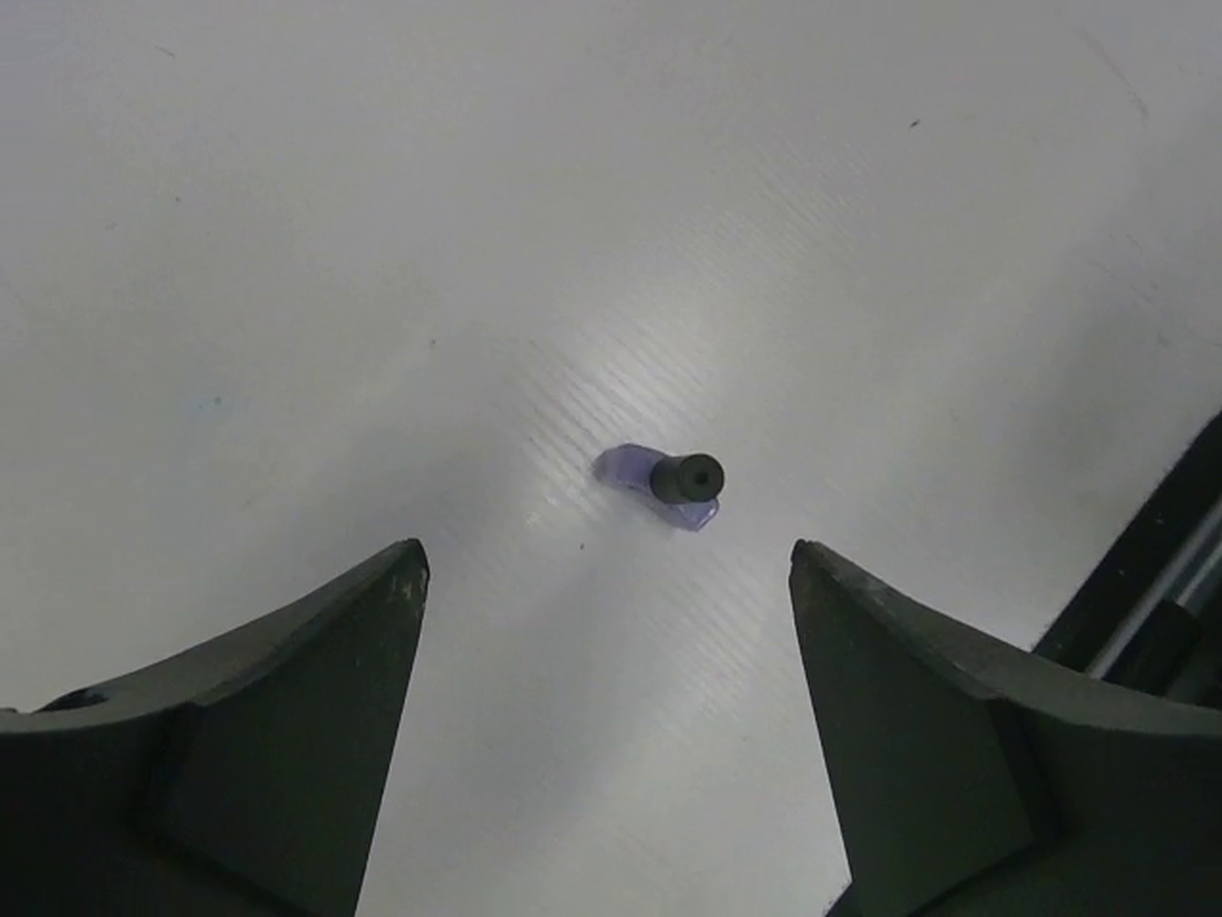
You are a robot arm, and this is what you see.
Input: What's the grasp width for the small black cap, in millimetres? Number only.
Output: 14
